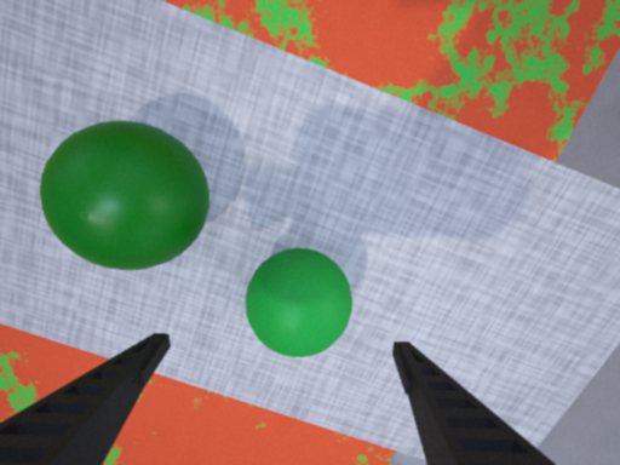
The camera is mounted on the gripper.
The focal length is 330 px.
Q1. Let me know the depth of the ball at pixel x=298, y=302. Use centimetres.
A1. 14.5cm

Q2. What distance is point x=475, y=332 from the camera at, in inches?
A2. 8.1in

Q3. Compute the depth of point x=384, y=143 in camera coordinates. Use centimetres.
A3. 17.4cm

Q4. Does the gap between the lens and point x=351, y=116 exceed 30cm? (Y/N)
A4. N

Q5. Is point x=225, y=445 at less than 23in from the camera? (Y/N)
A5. Y

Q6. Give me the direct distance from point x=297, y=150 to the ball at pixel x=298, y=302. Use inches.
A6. 3.2in

